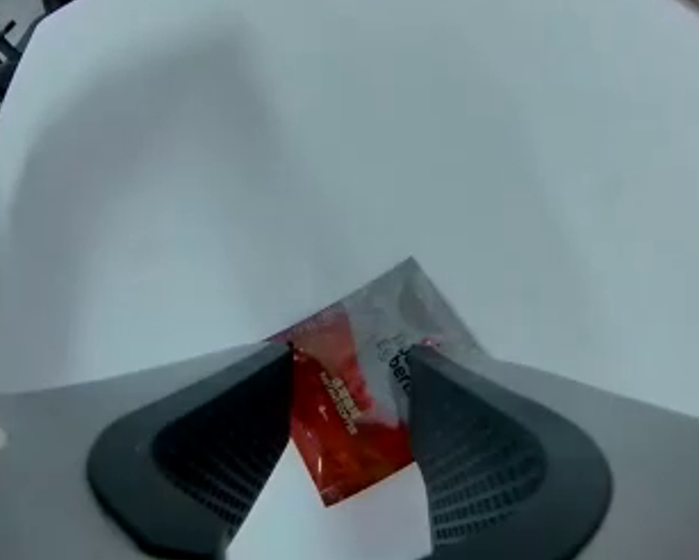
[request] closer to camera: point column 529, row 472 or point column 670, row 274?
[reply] Point column 529, row 472.
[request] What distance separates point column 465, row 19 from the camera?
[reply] 16.8 centimetres.
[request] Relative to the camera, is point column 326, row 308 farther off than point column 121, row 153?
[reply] No.
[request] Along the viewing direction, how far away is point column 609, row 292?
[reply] 11.0 centimetres.
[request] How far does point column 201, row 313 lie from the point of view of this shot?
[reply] 13.2 centimetres.
